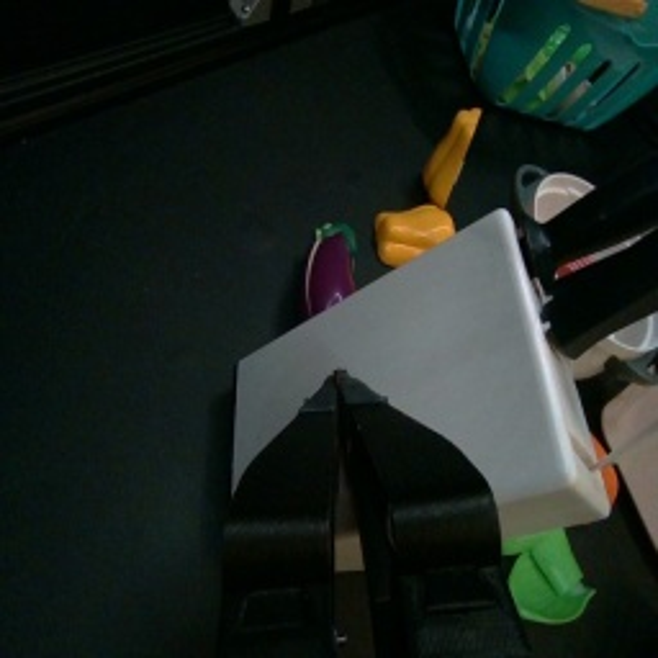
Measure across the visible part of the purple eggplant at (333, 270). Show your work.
Actual size ≈ 2.8 cm
Opposite edges: (307, 269), (353, 272)
Size in pixels = √((353 - 307)² + (272 - 269)²) = 46 px
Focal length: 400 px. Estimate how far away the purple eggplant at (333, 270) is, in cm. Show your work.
Depth = focal length · actual size / size in pixels = 400 · 2.8 / 46 = 24.3 cm
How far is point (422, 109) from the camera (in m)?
0.376
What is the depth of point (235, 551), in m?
0.069
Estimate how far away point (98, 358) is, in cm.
21.0
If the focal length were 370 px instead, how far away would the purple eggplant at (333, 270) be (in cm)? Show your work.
Depth = focal length · actual size / size in pixels = 370 · 2.8 / 46 = 22.5 cm
